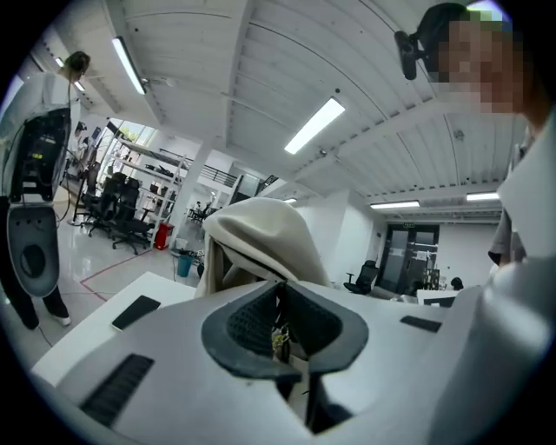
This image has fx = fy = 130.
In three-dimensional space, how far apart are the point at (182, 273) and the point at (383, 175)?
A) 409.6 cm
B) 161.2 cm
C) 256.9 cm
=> A
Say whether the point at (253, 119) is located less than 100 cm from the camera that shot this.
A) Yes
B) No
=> B
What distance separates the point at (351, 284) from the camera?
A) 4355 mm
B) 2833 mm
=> B
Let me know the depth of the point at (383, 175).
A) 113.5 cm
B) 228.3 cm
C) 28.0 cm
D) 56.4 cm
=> B
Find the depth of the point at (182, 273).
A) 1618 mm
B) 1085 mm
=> A
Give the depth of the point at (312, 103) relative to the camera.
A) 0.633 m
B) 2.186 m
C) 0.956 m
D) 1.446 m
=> D
